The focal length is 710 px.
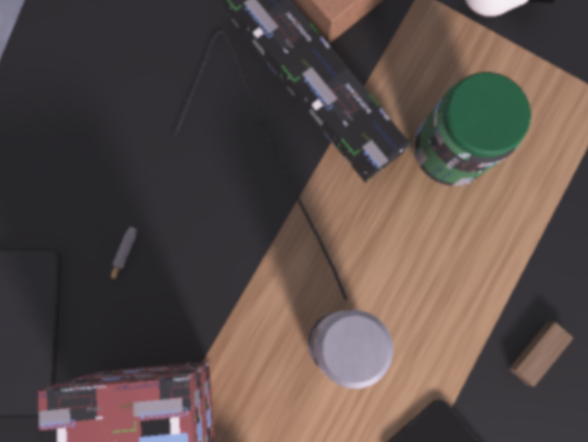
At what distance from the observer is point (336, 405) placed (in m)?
0.61

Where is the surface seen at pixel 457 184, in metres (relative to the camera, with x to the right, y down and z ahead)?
(0.144, -0.032, 0.631)

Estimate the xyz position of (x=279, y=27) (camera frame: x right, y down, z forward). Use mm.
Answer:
(-12, -169, 623)

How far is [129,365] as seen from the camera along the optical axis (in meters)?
0.61

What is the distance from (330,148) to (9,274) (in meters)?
0.30

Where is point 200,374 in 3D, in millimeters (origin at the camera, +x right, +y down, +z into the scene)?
(-70, 114, 536)

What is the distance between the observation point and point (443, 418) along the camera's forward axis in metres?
0.61

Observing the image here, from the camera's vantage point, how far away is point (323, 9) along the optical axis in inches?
23.91

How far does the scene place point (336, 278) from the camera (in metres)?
0.63

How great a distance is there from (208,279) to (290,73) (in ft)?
0.63

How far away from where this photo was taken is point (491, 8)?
0.63 metres

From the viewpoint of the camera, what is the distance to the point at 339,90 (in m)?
0.62

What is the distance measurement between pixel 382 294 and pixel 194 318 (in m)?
0.17

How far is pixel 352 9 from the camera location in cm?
62.1

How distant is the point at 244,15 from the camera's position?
623 millimetres
